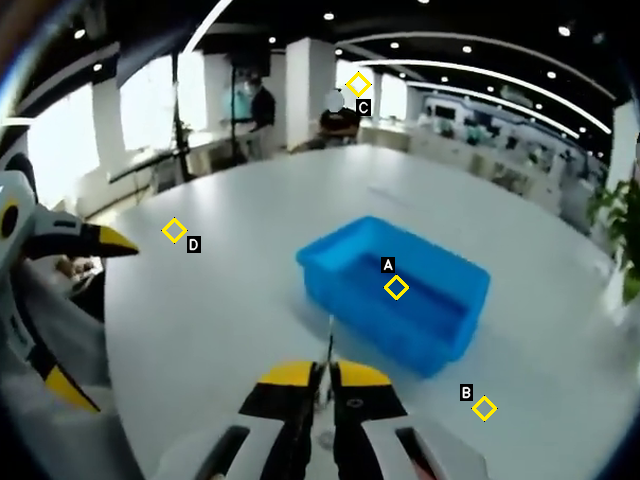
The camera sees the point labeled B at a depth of 11.2 centimeters.
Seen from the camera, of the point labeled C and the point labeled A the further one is the point labeled C.
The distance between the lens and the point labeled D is 36.2 centimeters.
